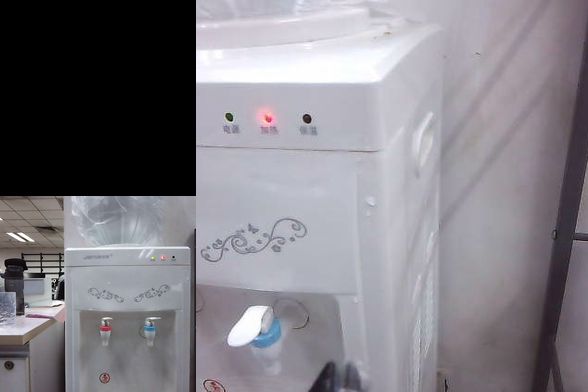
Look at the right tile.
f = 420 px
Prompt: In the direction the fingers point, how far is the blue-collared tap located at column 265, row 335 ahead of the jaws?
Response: Roughly 14.4 centimeters ahead of the tips.

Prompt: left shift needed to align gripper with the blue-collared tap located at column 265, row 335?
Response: Yes.

